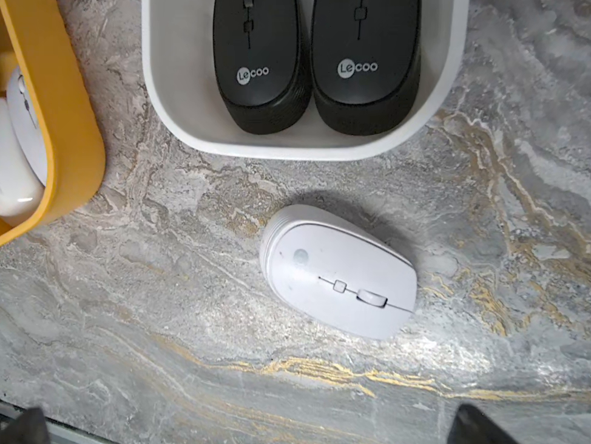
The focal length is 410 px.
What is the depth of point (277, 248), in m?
0.248
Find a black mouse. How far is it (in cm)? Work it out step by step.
Pixel: (366, 10)
Opposite edges: (313, 34), (419, 36)
Size in the image = √((419 − 313)² + (36 − 34)²) = 106 px
Real size ≈ 5.6 cm
Distance = focal length × real size / size in the image = 410 × 5.6 / 106 = 21.7 cm
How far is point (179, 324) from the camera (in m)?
0.321
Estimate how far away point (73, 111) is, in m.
0.305
